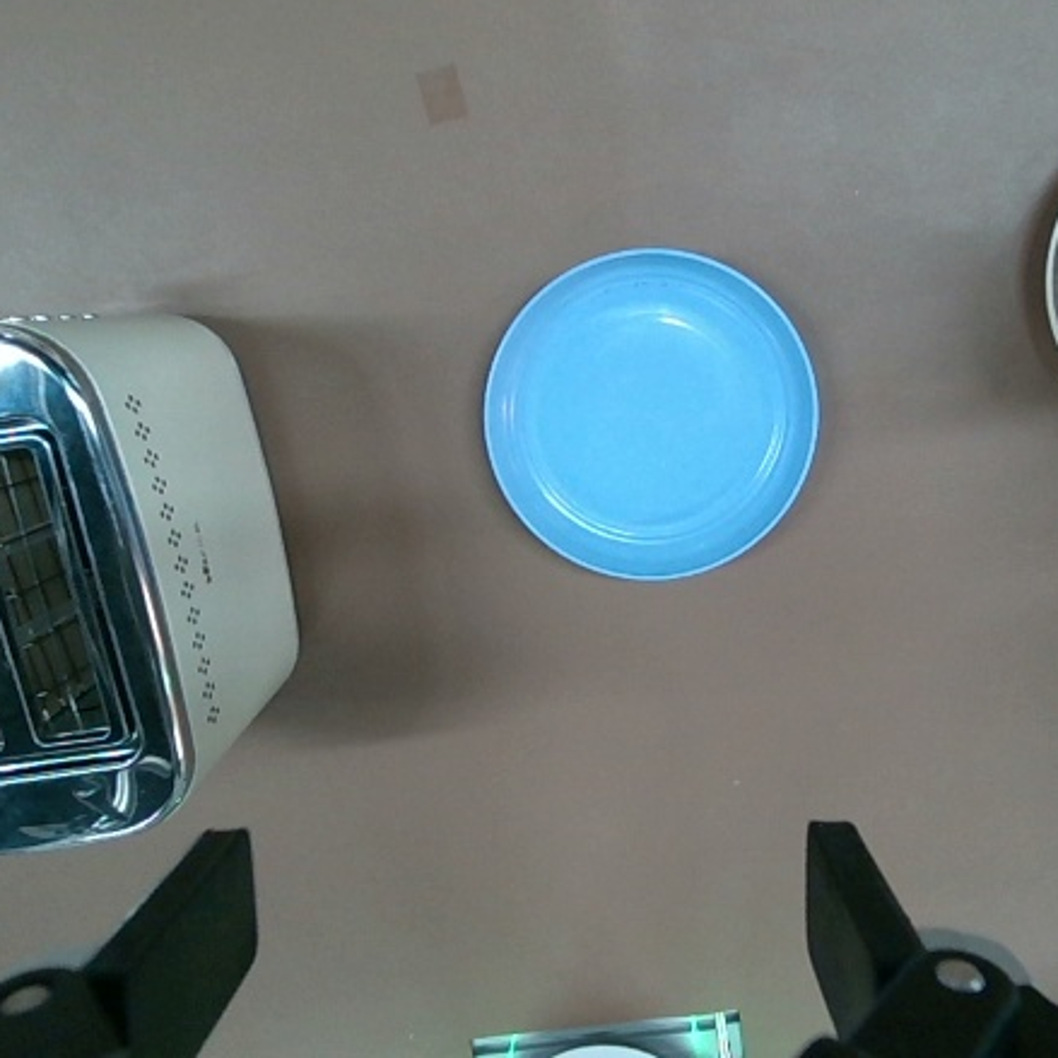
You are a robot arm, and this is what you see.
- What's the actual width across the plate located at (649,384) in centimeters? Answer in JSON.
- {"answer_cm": 20.0}
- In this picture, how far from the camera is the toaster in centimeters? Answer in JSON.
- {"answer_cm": 40.6}
